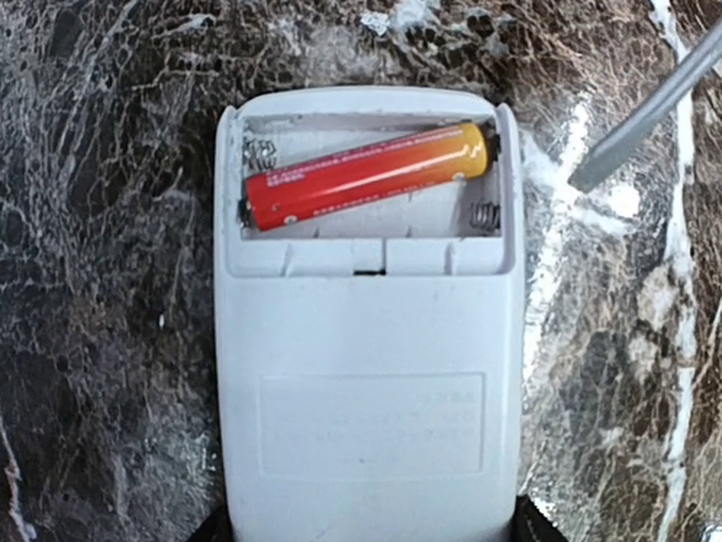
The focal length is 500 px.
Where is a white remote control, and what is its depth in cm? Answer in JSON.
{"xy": [367, 407], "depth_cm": 8.0}
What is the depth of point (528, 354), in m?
0.100
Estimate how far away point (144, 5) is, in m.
0.095
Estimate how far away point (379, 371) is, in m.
0.080
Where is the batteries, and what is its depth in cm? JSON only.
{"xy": [367, 173], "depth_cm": 8.5}
